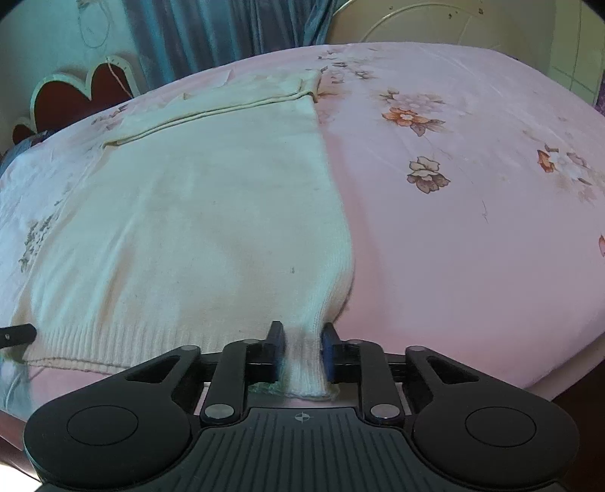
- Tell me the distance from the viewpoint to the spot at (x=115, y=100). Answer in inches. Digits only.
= 55.7
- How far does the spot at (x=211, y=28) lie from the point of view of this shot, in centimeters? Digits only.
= 120.3
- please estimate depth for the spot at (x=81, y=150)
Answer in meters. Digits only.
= 0.456
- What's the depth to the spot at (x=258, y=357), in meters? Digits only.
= 0.092
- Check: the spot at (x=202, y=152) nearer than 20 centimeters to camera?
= Nope
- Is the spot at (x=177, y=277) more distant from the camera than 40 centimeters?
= Nope
